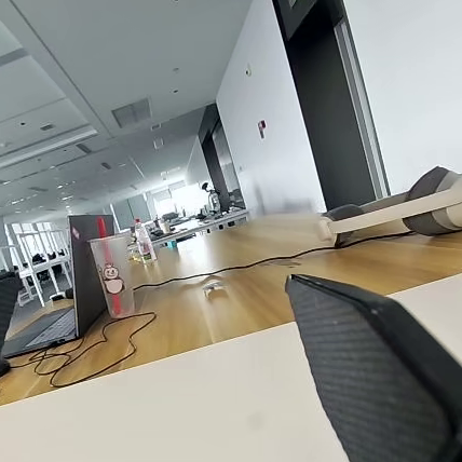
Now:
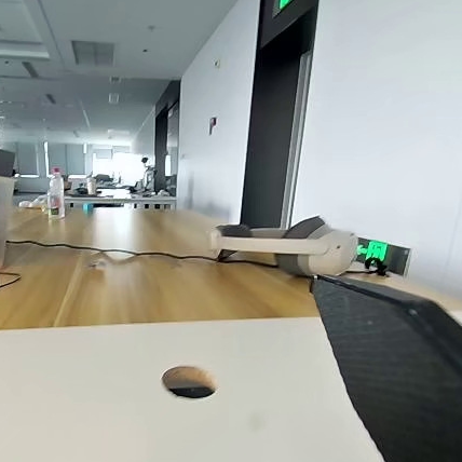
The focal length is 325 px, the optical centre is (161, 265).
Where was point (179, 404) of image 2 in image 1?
hidden
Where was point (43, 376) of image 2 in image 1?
[236, 382]
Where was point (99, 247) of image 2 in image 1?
[206, 272]
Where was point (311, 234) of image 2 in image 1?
[439, 187]
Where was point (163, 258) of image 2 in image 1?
[275, 262]
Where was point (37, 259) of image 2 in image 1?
[159, 297]
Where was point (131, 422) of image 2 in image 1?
hidden
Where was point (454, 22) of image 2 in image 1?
out of view
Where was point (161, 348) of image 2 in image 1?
hidden
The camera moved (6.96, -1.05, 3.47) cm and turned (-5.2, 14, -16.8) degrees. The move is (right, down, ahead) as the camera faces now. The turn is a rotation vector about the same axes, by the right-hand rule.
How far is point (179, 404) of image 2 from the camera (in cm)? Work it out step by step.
Same point in image 1: hidden, so can't triangulate
Depth ≈ 26.3 cm
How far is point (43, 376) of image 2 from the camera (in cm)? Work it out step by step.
Same point in image 1: (236, 382)
Lens distortion: small
Without the rotation = (236, 382) rotated by (5.2, -14, 16.8) degrees = (124, 353)
Shift in x = 124 − 43 = 81 px
Pixels from centre = 124 − 161 = -37 px
Depth = (focal length × move right − pixels from centre × move ahead) ÷ shift = (325 × 6.96 − (-37) × 3.47) ÷ 81 = (2262 − (-128.39)) ÷ 81 = 2390.39 ÷ 81 = 29.5 cm
